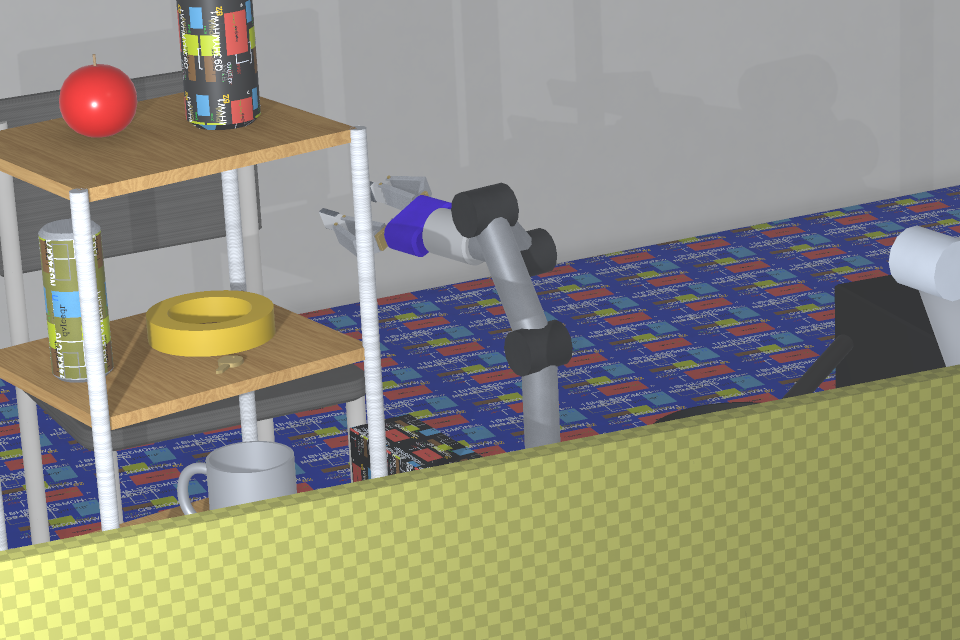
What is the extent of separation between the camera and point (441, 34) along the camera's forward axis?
19.425 ft

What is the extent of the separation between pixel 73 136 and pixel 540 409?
90.1 centimetres

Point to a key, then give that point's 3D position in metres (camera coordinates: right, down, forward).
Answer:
(228, 363), at (-0.218, 0.038, 2.510)

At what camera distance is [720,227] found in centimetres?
635.0

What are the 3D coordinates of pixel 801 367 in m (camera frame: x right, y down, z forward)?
(0.610, 0.090, 5.495)

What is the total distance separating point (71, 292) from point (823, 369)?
1.083m

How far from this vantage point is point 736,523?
220.0 cm

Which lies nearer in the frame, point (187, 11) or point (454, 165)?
point (187, 11)

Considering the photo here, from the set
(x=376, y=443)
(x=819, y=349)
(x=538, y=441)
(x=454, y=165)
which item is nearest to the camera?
(x=376, y=443)

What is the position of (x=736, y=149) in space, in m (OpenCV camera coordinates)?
(0.559, -0.372, 6.314)

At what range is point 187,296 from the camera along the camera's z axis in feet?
8.625

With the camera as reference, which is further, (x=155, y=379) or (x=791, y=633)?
(x=155, y=379)

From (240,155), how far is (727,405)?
0.943 m

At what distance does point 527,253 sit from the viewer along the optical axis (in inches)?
130.43

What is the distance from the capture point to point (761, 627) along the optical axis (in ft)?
7.334

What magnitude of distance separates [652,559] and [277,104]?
627mm

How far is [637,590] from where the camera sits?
7.160 feet

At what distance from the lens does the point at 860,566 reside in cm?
225.5
